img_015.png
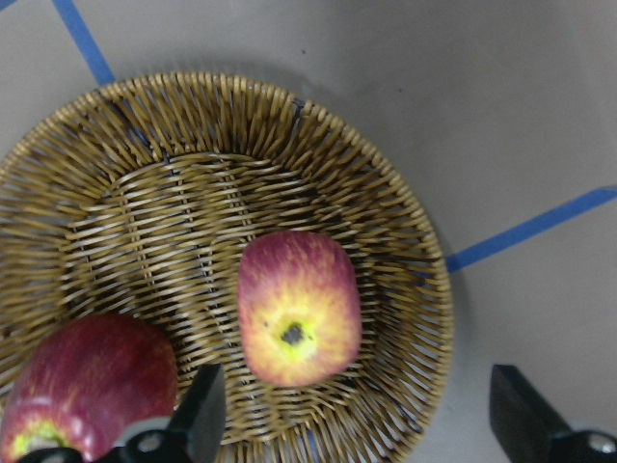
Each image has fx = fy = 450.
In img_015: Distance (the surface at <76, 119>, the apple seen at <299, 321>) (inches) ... 6
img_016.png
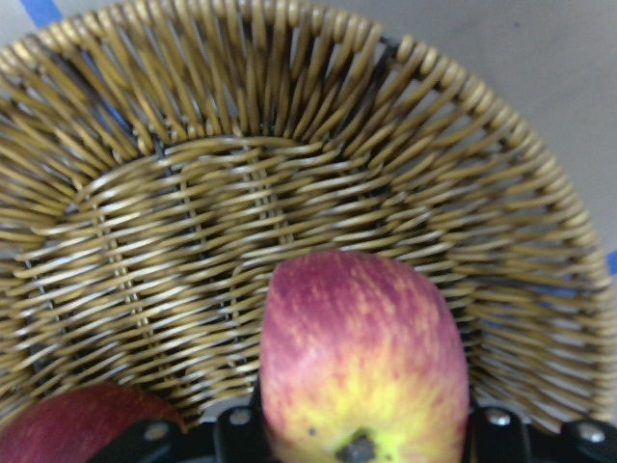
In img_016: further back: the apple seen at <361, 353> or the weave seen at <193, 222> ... weave
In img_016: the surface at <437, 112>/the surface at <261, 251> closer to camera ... surface at <437, 112>
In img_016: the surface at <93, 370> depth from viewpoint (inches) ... 7
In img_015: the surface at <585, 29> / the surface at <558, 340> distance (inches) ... 7
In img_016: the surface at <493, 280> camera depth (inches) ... 7
